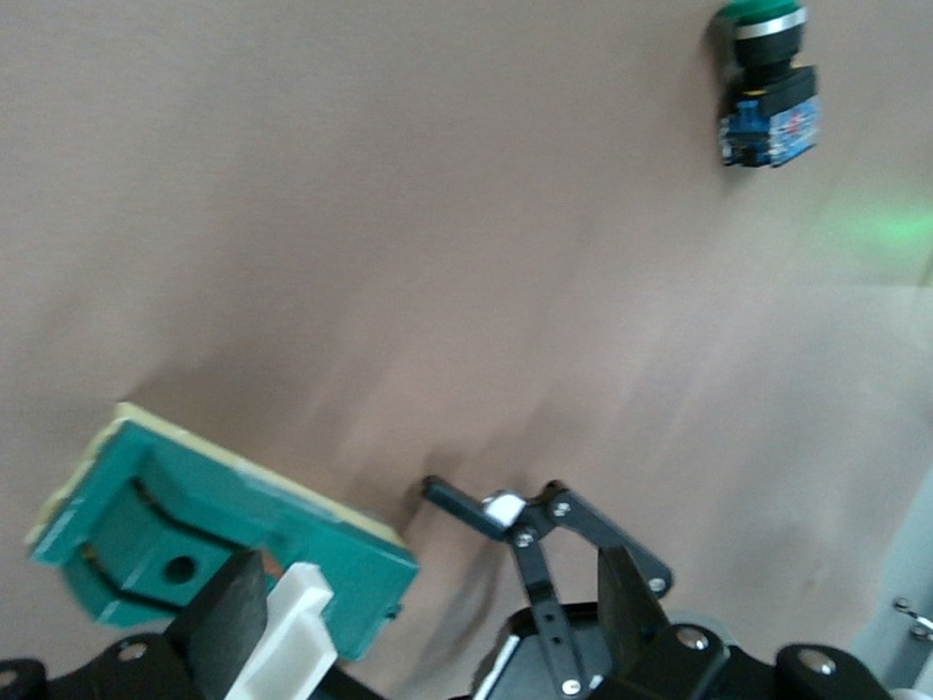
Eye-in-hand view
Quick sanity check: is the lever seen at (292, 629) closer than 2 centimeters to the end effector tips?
no

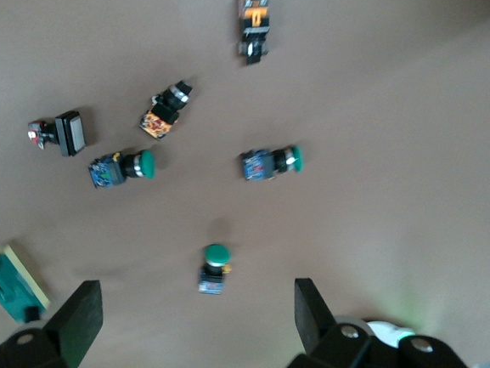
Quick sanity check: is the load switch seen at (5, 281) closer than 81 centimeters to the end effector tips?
yes

